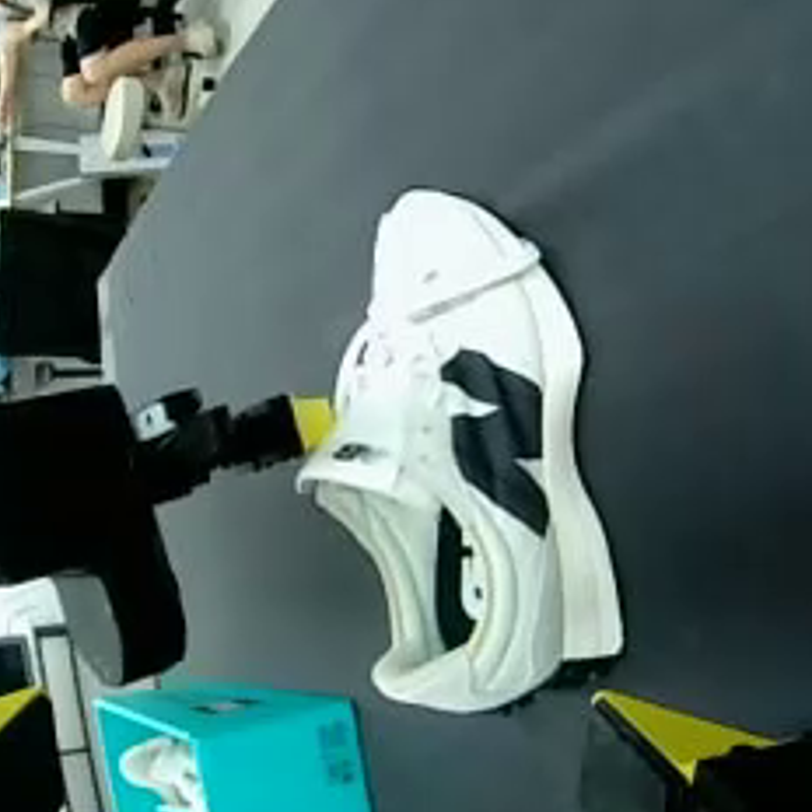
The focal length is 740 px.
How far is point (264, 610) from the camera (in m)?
0.710
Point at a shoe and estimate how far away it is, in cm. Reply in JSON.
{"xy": [449, 460], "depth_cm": 34.1}
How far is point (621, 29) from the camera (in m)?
0.326
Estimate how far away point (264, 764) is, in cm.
52.3
